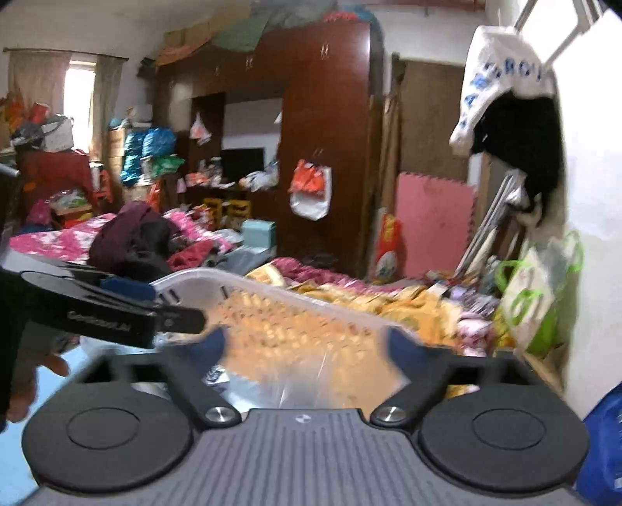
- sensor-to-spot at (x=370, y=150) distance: 2.2 m
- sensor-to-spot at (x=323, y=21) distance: 1.9 m
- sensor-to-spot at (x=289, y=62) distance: 2.1 m
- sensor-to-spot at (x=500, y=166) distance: 1.9 m
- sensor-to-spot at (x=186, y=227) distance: 1.5 m
